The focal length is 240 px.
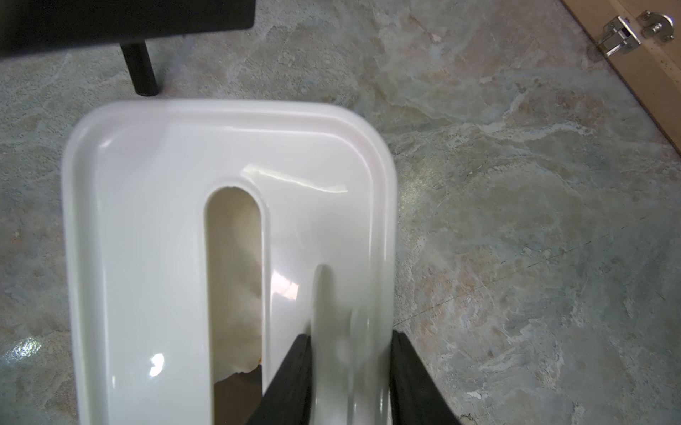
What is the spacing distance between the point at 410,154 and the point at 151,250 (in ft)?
0.570

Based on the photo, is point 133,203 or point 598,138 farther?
point 598,138

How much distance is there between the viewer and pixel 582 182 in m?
0.189

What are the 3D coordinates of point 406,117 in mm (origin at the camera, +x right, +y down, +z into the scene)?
(55, -73, 194)

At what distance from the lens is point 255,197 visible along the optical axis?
0.293 ft

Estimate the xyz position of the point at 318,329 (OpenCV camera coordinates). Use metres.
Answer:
(-0.008, 0.040, 0.088)

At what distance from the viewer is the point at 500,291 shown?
0.191 meters

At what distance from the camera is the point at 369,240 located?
0.088 metres

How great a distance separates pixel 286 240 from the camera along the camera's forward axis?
0.090 metres

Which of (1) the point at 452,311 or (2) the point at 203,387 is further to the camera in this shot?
(1) the point at 452,311

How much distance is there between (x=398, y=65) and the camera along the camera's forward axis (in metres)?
0.194

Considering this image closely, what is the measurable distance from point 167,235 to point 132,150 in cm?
3.1

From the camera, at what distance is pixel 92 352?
95 mm

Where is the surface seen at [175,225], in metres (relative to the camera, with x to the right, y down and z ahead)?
(-0.062, 0.004, 0.092)

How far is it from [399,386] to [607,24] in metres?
0.275

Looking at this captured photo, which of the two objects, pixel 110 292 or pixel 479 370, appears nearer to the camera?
pixel 110 292

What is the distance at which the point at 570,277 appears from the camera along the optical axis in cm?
19.0

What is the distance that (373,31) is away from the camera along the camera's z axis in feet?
0.640

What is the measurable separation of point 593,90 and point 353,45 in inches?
7.84

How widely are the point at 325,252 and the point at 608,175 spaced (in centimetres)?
24.9

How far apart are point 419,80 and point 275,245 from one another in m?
0.177
